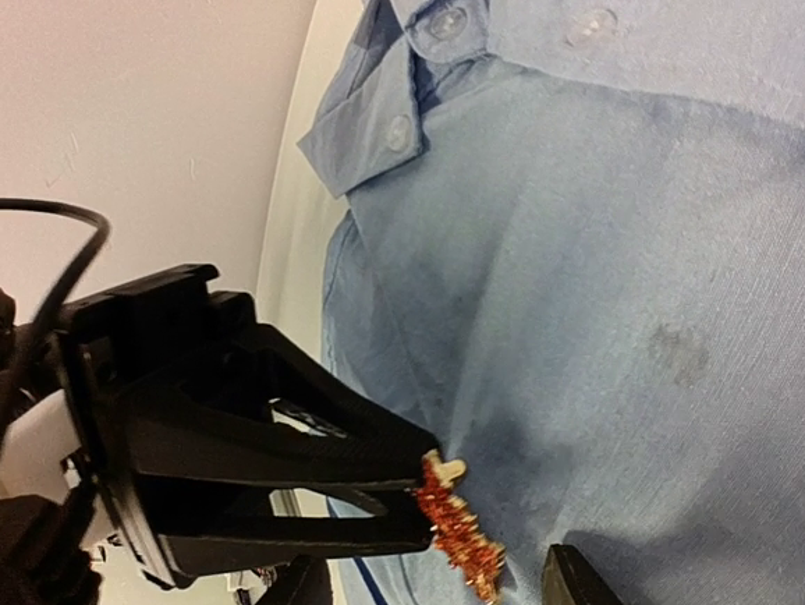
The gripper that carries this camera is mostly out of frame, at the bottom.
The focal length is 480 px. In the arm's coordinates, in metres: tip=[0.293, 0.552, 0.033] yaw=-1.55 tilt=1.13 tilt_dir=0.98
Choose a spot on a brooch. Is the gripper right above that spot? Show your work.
Brooch: pixel (460, 534)
Going straight down, the gripper lands at: (507, 556)
Gap right in the picture ≈ -0.010 m
Gap up in the picture ≈ 0.004 m
Picture right, in the arm's axes = (cos(yaw), sin(yaw)) = (cos(-1.55), sin(-1.55)) = (0.021, -1.000)
Picture up, in the arm's axes = (-sin(yaw), cos(yaw)) = (1.000, 0.021)
Move = gap right × picture right + gap up × picture up = -0.010 × (0.021, -1.000) + 0.004 × (1.000, 0.021) = (0.004, 0.010) m
Target = tip + move = (0.293, 0.552) + (0.004, 0.010) = (0.297, 0.562) m
Length of the move = √(0.004² + 0.010²) = 0.011 m
Lined up (within 0.02 m)? 0.011 < 0.02, so yes
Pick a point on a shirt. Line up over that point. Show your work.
Shirt: pixel (669, 248)
Going straight down, the gripper lands at: (507, 556)
Gap right in the picture ≈ 0.041 m
Gap up in the picture ≈ 0.064 m
Picture right, in the arm's axes = (cos(yaw), sin(yaw)) = (cos(-1.55), sin(-1.55)) = (0.021, -1.000)
Picture up, in the arm's axes = (-sin(yaw), cos(yaw)) = (1.000, 0.021)
Move = gap right × picture right + gap up × picture up = 0.041 × (0.021, -1.000) + 0.064 × (1.000, 0.021) = (0.065, -0.040) m
Target = tip + move = (0.293, 0.552) + (0.065, -0.040) = (0.358, 0.512) m
Length of the move = √(0.065² + (-0.040)²) = 0.076 m
Lined up before the move (within 0.02 m)? 0.076 ≥ 0.02, so no
